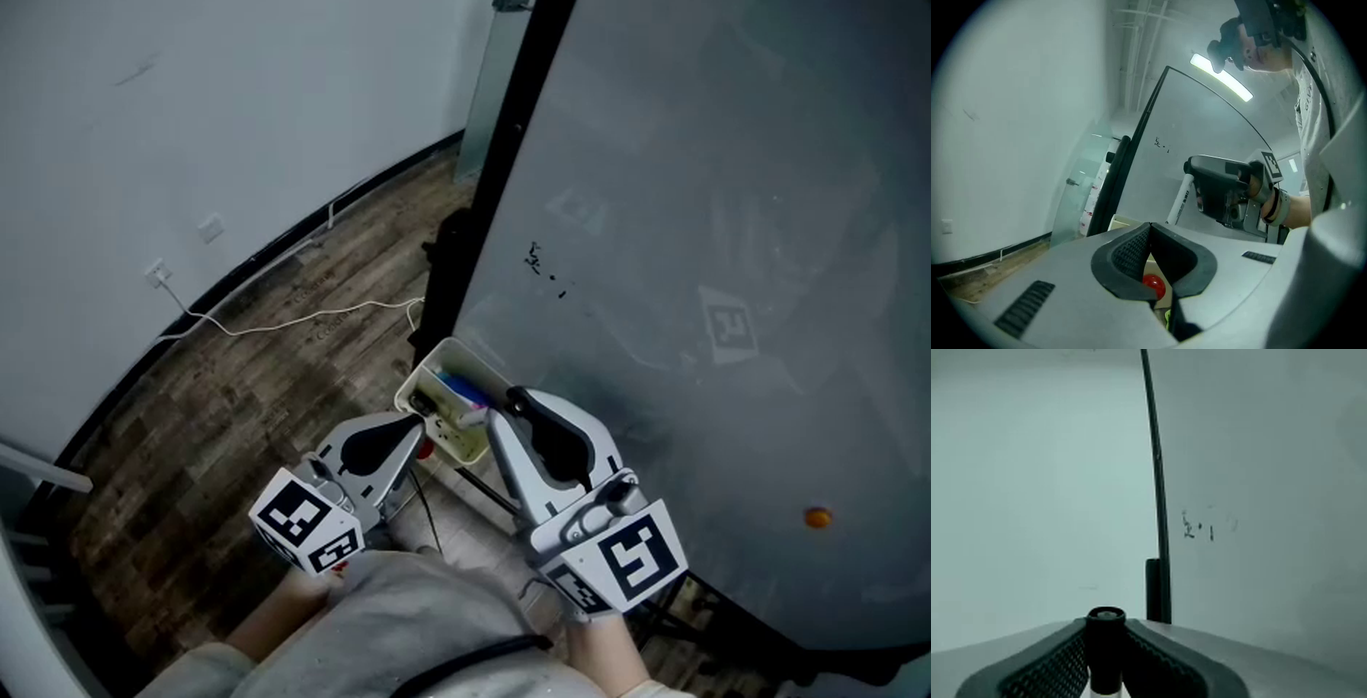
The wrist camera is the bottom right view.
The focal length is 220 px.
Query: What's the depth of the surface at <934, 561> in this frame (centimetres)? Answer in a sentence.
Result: The estimated depth of the surface at <934, 561> from the camera is 85.9 cm.
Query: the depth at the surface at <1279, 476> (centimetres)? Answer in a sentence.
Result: The range from the camera to the surface at <1279, 476> is 10.9 cm.
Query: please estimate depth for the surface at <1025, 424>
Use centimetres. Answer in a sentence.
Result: Along the camera's viewing axis, the surface at <1025, 424> is 118.4 cm out.
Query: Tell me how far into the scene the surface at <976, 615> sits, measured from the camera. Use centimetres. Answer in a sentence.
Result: The picture puts the surface at <976, 615> at a depth of 90.1 cm.
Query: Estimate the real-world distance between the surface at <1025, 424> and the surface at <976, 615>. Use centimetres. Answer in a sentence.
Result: The surface at <976, 615> lies at a distance from the surface at <1025, 424> of about 120.6 cm.
